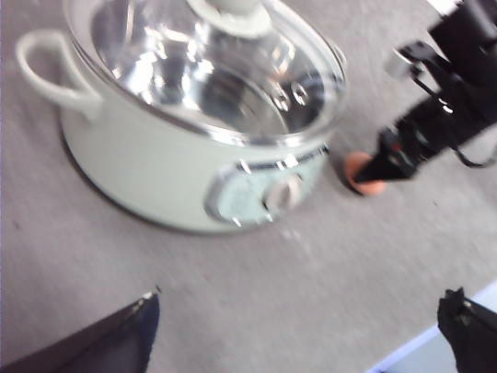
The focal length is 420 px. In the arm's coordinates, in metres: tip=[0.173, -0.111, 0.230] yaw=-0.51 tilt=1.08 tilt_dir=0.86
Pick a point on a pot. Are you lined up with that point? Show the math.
Pot: pixel (148, 176)
Where the gripper would land if lowered straight down: below the image
Gap right in the image ≈ -0.071 m
Gap up in the image ≈ 0.169 m
Image right, in the arm's axes = (cos(yaw), sin(yaw)) = (cos(-0.51), sin(-0.51)) = (0.873, -0.488)
Image up, in the arm's axes = (-sin(yaw), cos(yaw)) = (0.488, 0.873)
Move = gap right * image right + gap up * image up = -0.071 * (0.873, -0.488) + 0.169 * (0.488, 0.873) = (0.020, 0.182) m
Goal = tip + move = (0.173, -0.111) + (0.020, 0.182) = (0.193, 0.071) m
Distance to move = sqrt(0.020^2 + 0.182^2) = 0.183 m
Lined up (within 0.02 m)? 0.183 >= 0.02, so no
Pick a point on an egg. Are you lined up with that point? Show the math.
Egg: pixel (371, 189)
Where the gripper would land if lowered straight down: below the image
Gap right in the image ≈ 0.175 m
Gap up in the image ≈ 0.301 m
Image right, in the arm's axes = (cos(yaw), sin(yaw)) = (cos(-0.51), sin(-0.51)) = (0.873, -0.488)
Image up, in the arm's axes = (-sin(yaw), cos(yaw)) = (0.488, 0.873)
Move = gap right * image right + gap up * image up = 0.175 * (0.873, -0.488) + 0.301 * (0.488, 0.873) = (0.300, 0.177) m
Goal = tip + move = (0.173, -0.111) + (0.300, 0.177) = (0.473, 0.066) m
Distance to move = sqrt(0.300^2 + 0.177^2) = 0.348 m
Lined up (within 0.02 m)? 0.348 >= 0.02, so no
